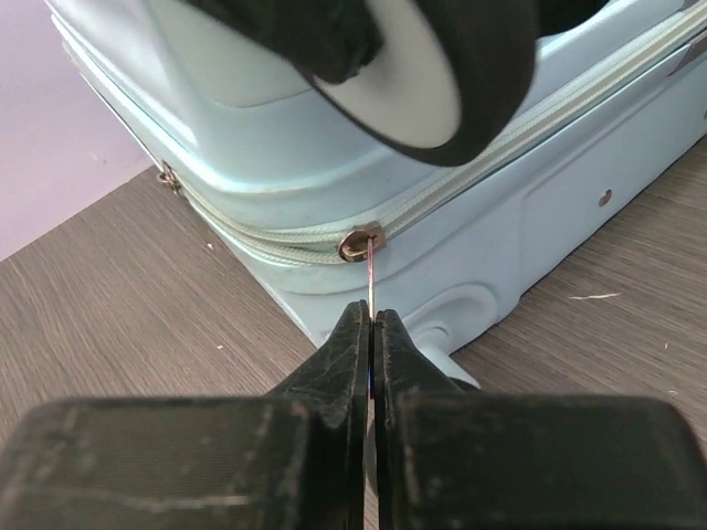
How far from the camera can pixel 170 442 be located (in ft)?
0.110

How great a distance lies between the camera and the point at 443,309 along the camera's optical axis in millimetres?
208

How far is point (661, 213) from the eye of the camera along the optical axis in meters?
0.273

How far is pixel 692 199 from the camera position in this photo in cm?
27.4

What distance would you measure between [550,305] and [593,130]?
99 millimetres

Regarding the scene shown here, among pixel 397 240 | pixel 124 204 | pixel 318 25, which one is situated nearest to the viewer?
pixel 318 25

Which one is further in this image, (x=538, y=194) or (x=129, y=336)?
(x=129, y=336)

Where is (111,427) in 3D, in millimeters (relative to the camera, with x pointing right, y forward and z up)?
(-17, 35, -12)

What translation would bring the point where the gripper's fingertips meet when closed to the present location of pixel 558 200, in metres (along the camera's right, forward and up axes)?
(0.087, 0.062, 0.047)

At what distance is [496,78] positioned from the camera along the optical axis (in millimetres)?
59

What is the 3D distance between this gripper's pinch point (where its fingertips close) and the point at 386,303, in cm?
2.8

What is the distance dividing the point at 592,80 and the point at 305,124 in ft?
0.390

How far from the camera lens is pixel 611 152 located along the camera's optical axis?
21.8 cm

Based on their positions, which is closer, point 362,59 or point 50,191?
point 362,59

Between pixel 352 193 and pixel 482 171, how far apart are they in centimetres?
4.9

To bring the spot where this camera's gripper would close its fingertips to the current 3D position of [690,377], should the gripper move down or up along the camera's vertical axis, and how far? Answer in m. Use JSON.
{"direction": "down", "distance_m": 0.034}

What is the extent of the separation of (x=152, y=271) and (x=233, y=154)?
0.894 feet

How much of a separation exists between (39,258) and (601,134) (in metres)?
0.450

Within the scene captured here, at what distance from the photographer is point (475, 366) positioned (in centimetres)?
24.2

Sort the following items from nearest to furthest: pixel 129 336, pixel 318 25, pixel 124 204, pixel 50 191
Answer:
pixel 318 25
pixel 129 336
pixel 124 204
pixel 50 191

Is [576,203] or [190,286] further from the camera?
[190,286]

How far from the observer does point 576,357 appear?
229 millimetres

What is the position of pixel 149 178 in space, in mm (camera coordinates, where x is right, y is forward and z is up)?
(-199, 480, 85)

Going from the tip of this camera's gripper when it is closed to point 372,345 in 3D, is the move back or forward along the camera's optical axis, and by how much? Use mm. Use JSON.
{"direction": "back", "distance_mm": 38}

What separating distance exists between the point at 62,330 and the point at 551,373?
0.331 m

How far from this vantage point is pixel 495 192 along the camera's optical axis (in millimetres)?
174

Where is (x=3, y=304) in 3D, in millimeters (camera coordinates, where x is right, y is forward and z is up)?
(-280, 399, -32)
